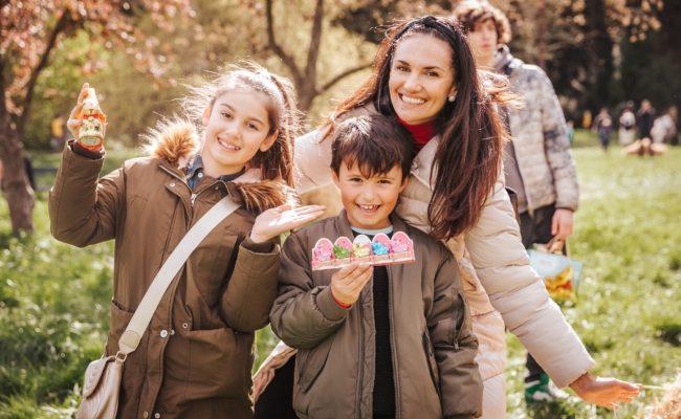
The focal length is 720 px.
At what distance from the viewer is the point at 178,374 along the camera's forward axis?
240 cm

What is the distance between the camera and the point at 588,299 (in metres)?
5.72

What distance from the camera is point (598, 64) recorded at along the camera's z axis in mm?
37031

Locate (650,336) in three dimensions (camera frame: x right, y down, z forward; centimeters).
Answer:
(208, 86, 484)

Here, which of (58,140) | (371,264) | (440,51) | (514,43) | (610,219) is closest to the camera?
(371,264)

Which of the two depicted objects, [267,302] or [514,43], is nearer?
[267,302]

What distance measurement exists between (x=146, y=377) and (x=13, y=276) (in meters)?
3.54

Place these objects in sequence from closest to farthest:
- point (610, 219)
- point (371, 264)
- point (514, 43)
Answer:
point (371, 264), point (610, 219), point (514, 43)

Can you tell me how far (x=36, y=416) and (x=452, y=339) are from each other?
2.15 meters

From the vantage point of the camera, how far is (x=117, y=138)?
2209 centimetres

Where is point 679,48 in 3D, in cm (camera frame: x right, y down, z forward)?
(1675, -795, 3556)

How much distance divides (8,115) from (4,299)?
3070mm

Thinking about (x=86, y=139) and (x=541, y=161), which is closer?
(x=86, y=139)

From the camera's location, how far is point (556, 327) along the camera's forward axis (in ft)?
7.95

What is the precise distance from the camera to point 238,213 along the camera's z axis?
2.47 metres

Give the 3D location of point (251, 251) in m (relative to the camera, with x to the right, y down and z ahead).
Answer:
(-0.28, 0.13, 2.26)

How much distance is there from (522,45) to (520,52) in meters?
0.73

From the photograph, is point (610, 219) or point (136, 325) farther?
point (610, 219)

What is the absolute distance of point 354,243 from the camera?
7.04 ft

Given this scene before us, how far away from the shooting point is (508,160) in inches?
148

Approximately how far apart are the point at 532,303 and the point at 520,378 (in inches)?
75.7

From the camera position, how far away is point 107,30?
7699 mm

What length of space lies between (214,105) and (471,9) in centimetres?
175
